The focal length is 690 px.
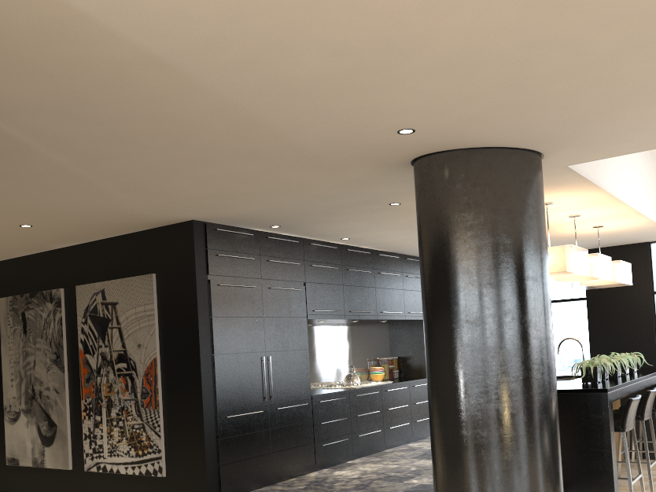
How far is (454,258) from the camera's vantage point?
441cm

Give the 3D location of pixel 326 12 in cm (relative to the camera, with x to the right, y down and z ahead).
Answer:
(0, -84, 264)

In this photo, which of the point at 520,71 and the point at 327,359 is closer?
the point at 520,71

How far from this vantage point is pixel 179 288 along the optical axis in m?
6.31

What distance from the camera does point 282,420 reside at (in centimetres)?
684

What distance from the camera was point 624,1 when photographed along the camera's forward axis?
266 cm

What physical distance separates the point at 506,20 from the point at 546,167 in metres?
2.51

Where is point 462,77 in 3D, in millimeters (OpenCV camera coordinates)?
(629, -777, 3320)

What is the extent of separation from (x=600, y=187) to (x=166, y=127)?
3.75m

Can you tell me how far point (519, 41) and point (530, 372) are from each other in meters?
2.19

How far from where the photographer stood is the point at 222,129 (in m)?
3.88

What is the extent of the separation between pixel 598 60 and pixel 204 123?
6.41 ft

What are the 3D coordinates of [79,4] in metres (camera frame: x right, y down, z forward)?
(-0.85, -0.81, 2.51)

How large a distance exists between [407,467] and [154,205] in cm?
372

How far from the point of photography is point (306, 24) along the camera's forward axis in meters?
2.73

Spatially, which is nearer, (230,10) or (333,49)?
(230,10)

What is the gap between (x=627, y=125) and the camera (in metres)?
4.18

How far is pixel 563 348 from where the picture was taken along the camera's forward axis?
10.1 m

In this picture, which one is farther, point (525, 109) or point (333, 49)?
point (525, 109)

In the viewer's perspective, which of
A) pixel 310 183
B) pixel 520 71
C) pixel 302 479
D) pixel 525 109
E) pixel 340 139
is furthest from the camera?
pixel 302 479

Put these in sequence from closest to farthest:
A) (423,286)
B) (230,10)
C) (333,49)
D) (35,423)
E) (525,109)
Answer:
(230,10), (333,49), (525,109), (423,286), (35,423)

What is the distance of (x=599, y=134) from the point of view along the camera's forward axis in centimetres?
432

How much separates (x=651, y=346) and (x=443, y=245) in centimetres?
626
